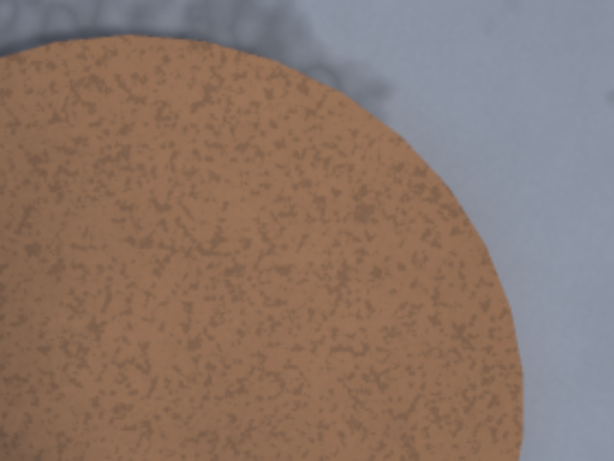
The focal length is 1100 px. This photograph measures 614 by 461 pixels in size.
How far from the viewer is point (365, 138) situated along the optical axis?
0.134 m

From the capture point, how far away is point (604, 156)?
0.142m

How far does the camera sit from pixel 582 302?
14.5 cm

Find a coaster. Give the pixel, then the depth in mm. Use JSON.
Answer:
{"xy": [134, 400], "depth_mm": 136}

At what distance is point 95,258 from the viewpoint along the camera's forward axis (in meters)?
0.132

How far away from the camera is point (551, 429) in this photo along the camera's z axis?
14.8 cm

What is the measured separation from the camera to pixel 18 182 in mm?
129

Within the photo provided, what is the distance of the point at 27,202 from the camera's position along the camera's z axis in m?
0.130
